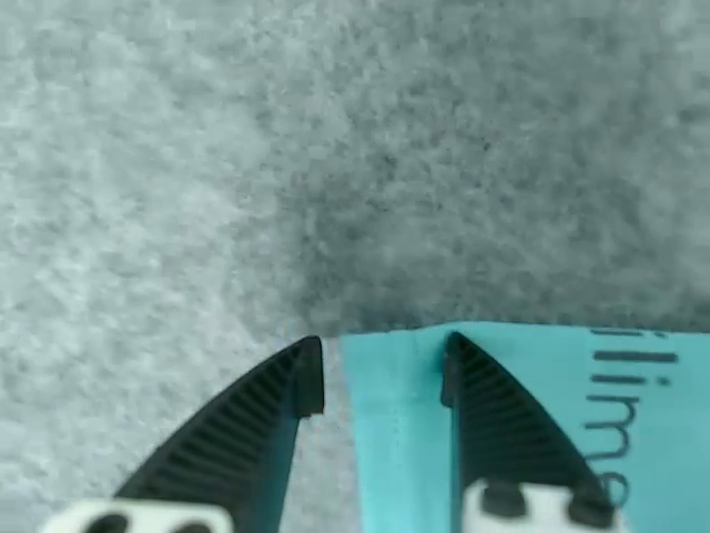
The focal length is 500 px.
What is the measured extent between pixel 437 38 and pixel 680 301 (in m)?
0.102

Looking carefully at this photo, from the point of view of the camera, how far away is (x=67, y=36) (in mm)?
119

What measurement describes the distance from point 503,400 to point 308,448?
0.072 m

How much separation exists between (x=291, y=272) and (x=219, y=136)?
0.041m

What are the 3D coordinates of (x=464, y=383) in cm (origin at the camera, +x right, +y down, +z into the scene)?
(2.6, 2.7, 11.2)

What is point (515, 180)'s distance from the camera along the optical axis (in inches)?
5.22

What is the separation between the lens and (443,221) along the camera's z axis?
137mm

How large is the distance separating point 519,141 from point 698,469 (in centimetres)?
11.6

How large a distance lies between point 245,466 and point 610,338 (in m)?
0.109

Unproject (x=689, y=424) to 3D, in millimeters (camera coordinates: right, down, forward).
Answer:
(102, 48, 150)

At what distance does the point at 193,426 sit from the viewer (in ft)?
0.322

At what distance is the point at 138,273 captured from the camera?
0.140m

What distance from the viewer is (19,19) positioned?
0.118m

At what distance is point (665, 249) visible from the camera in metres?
0.140

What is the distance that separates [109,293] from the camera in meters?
0.142

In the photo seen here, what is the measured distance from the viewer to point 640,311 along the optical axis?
0.482ft

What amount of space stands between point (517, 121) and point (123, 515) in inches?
4.60

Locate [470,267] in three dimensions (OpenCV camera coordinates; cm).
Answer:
(3.5, 0.1, 14.1)
